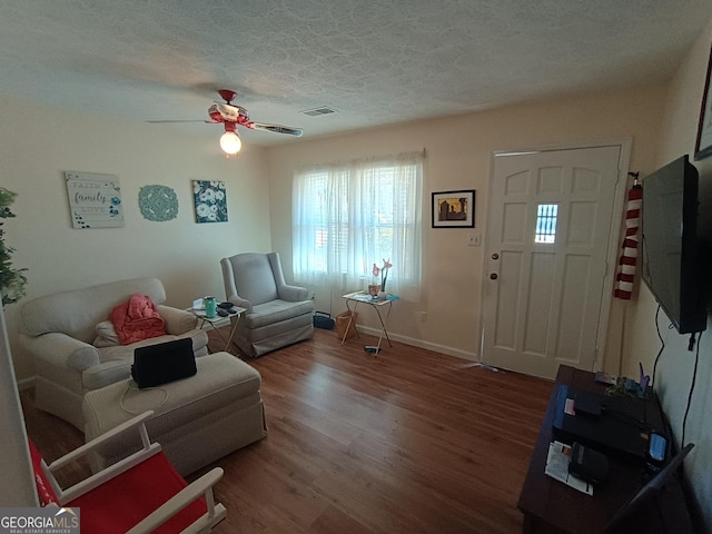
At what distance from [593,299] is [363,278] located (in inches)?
91.1

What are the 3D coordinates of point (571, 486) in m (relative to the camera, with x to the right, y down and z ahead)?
(0.77, 0.79, 1.16)

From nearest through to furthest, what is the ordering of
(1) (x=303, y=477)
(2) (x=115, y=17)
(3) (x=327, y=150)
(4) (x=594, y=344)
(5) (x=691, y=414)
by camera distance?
(5) (x=691, y=414)
(2) (x=115, y=17)
(1) (x=303, y=477)
(4) (x=594, y=344)
(3) (x=327, y=150)

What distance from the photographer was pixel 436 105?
285cm

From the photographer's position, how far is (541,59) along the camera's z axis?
6.45 feet

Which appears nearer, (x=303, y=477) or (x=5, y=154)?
(x=303, y=477)

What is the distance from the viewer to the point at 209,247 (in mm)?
4184

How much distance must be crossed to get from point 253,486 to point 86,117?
3.53 m

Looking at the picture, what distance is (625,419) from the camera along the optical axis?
1457 millimetres

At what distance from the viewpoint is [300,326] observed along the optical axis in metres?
3.84

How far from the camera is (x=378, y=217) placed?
12.4 ft

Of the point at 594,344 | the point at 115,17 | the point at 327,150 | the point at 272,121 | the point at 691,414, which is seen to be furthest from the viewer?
the point at 327,150

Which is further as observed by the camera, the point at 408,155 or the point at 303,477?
the point at 408,155

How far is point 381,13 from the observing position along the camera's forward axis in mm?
1517

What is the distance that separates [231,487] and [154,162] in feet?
11.0

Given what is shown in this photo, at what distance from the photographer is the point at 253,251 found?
4.74m

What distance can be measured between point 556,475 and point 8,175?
421 centimetres

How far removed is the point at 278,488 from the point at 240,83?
2.66 m

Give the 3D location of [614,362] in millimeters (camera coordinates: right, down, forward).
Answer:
(2161, 795, 2703)

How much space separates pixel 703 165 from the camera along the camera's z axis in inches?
56.4

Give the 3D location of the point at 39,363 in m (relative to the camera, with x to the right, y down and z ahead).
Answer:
(-2.38, 0.72, 2.44)

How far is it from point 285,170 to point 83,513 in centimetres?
406
